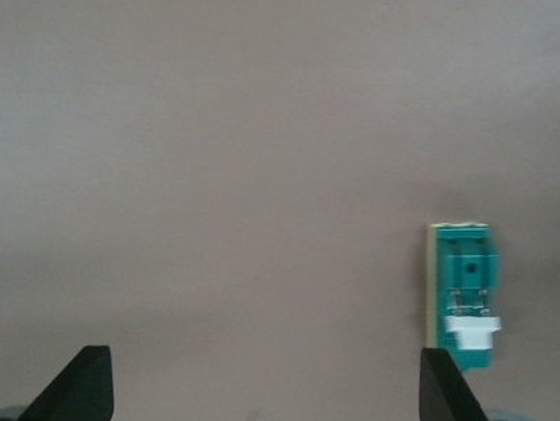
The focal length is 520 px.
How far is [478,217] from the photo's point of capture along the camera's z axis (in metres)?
0.45

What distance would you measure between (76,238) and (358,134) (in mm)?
261

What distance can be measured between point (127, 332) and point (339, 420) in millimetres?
204

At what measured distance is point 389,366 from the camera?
0.47 meters

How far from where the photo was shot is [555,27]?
16.93 inches

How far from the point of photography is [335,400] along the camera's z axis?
47.3 centimetres

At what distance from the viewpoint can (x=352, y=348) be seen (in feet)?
1.53

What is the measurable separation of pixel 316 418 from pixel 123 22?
0.39 meters

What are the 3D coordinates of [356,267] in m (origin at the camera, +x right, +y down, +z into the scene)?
(0.067, 0.050, 0.459)

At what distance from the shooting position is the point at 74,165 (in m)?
0.46

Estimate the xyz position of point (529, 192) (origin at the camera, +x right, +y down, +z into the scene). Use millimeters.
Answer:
(218, -16, 447)

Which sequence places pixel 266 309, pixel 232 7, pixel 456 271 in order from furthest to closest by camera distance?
pixel 266 309 > pixel 232 7 > pixel 456 271

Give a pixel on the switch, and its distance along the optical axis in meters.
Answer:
[462,294], 0.410 meters

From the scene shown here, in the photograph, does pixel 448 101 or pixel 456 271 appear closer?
pixel 456 271

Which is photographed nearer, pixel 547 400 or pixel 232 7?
pixel 232 7

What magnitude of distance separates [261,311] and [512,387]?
0.23 meters

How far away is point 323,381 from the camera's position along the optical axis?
47.1 cm

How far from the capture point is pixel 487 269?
15.97 inches
